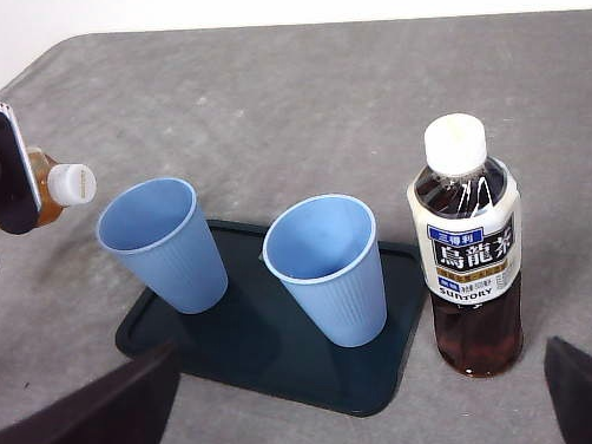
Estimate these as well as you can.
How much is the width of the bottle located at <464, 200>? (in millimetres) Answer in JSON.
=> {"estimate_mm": 57}
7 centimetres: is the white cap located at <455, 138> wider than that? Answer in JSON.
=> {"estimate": false}
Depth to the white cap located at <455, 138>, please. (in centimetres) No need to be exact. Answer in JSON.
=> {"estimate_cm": 27}
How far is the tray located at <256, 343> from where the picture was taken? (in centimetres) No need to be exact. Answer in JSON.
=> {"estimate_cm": 45}
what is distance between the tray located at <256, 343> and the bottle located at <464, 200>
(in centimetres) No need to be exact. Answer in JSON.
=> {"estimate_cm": 25}
